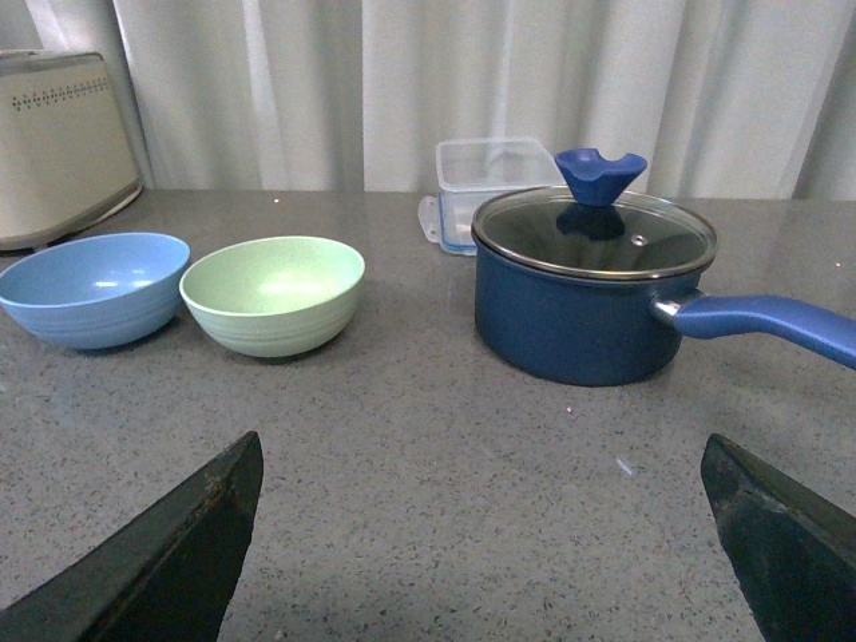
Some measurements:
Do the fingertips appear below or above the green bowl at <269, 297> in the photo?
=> The fingertips appear below the green bowl at <269, 297> in the photo.
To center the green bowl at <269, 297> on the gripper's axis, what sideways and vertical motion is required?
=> The in-plane displacement from the gripper axis to the green bowl at <269, 297> amounts to 0.143 m to the left and 0.133 m down.
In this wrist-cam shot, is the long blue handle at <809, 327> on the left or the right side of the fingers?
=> I'm going with right.
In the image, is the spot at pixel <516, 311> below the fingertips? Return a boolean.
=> False.
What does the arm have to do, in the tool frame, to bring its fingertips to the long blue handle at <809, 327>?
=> Move the gripper 0.174 m to the right, 0.056 m down and 0.143 m forward.
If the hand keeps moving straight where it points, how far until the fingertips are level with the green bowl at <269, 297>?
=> The green bowl at <269, 297>: 0.324 m.
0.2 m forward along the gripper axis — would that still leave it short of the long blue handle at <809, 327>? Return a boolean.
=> false
